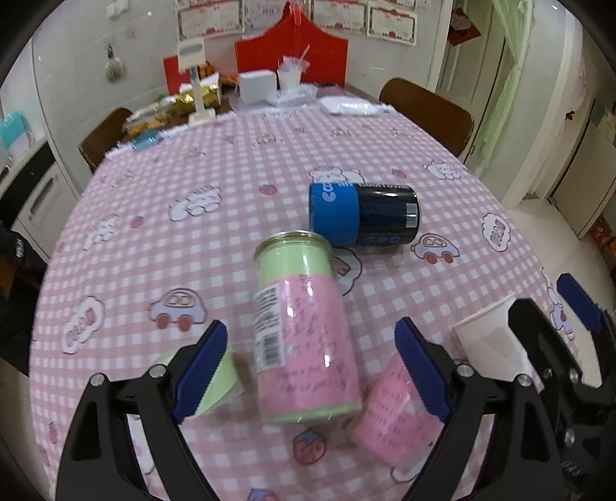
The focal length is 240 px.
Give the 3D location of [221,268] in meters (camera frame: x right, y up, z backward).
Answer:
(-0.092, -0.011, -0.235)

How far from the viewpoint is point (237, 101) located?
0.547 m

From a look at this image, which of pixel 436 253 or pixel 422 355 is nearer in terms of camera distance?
pixel 422 355

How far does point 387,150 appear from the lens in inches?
15.75

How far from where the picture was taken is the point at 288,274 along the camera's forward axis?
158 millimetres

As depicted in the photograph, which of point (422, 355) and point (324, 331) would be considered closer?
point (422, 355)

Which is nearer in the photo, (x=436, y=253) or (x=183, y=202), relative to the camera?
(x=436, y=253)

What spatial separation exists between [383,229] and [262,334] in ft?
0.478

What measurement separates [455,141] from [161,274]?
0.740 metres

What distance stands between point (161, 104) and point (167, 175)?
0.421 metres

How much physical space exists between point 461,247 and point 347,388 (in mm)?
246

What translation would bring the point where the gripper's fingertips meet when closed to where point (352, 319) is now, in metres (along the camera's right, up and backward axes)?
(0.039, -0.021, -0.078)

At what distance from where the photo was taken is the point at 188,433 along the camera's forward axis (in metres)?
0.137

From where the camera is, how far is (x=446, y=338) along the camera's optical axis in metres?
0.196

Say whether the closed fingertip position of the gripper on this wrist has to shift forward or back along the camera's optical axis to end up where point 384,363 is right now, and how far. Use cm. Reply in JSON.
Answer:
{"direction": "forward", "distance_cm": 5.4}

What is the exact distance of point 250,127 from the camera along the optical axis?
44.1 centimetres

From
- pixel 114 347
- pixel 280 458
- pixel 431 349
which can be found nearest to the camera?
pixel 431 349

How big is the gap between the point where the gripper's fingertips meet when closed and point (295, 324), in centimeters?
1.1

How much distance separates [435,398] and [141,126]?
80.0 centimetres

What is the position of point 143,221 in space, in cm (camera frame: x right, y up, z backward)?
(-23.6, 5.1, -27.3)

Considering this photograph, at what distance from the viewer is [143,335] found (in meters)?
0.183

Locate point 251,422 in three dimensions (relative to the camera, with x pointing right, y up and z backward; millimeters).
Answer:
(-46, -130, -151)

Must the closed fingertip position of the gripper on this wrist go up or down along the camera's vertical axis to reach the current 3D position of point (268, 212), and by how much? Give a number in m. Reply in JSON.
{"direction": "up", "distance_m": 0.091}

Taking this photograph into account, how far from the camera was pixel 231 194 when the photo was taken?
30.6cm

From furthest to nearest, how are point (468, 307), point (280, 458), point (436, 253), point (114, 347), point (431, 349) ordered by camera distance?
point (436, 253), point (468, 307), point (114, 347), point (280, 458), point (431, 349)

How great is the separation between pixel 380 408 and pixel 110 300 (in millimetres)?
289

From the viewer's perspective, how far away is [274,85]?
536 mm
